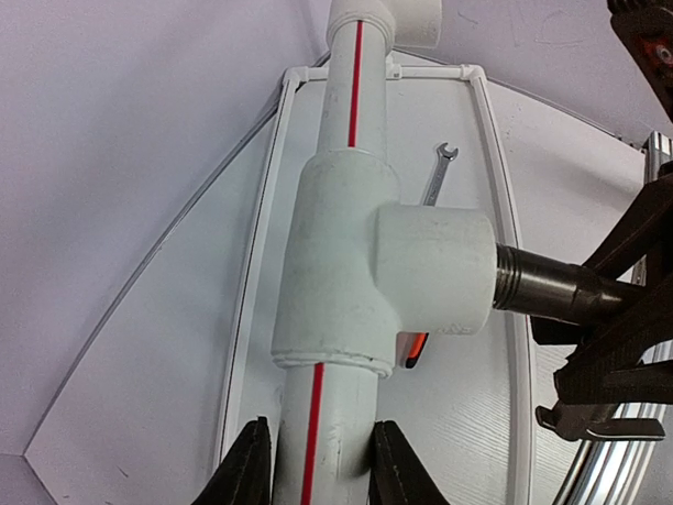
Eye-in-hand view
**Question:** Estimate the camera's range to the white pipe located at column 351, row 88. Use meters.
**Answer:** 0.127 m.

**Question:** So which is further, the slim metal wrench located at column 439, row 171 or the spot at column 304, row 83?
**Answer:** The spot at column 304, row 83.

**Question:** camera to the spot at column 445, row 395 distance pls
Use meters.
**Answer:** 0.438 m.

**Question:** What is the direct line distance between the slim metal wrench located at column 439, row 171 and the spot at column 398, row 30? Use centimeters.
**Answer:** 44.4 cm.

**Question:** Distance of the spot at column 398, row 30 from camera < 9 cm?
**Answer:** No.

